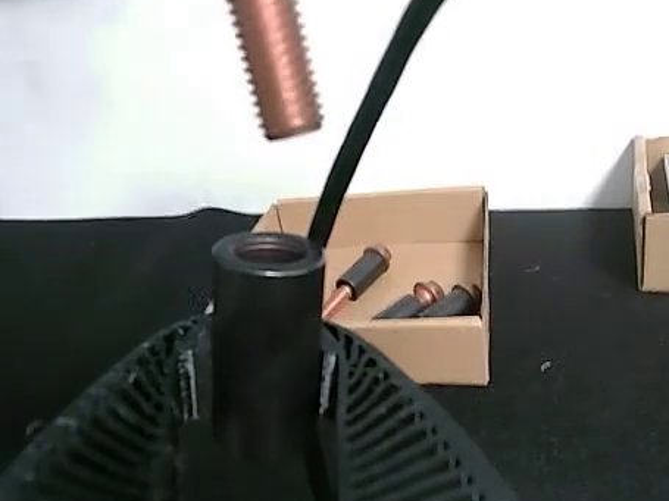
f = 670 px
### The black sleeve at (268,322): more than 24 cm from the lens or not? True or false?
False.

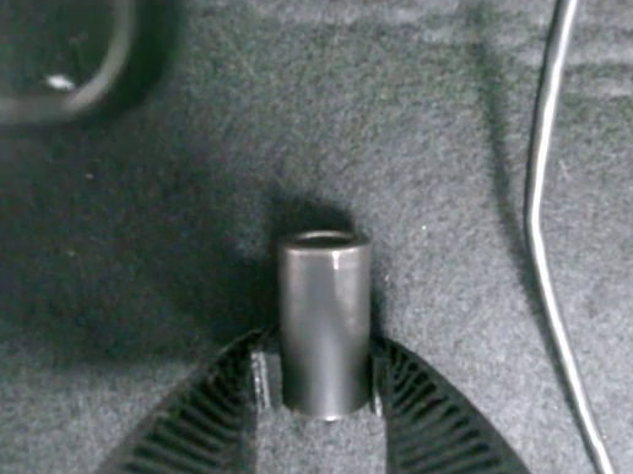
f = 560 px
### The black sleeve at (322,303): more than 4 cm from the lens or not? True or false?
True.

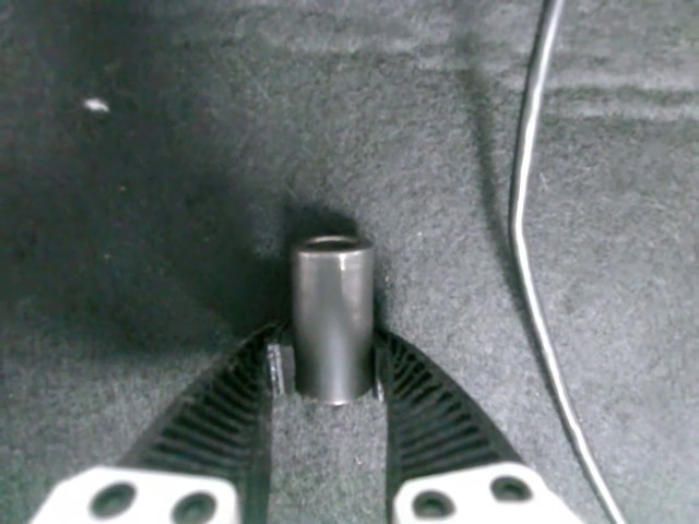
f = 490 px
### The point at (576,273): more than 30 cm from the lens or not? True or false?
False.

